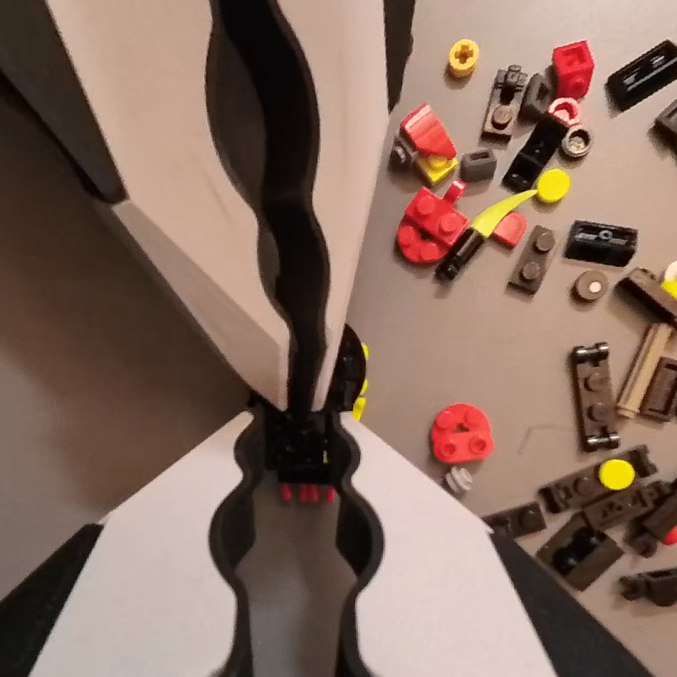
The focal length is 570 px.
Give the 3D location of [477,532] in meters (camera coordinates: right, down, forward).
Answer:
(0.023, 0.033, 0.091)

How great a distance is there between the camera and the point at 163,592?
2.91 inches

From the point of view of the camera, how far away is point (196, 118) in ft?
0.34

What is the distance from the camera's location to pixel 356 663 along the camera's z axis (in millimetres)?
65

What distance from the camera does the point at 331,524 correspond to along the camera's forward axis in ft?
0.54

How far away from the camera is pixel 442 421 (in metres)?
0.16

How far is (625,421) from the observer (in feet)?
0.53

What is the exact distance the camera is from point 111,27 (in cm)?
9.3

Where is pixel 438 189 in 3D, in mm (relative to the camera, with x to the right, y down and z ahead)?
(27, -38, 176)

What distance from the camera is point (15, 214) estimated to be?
190 mm

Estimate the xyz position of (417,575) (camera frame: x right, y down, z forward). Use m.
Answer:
(0.012, 0.036, 0.080)

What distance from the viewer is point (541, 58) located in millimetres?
178
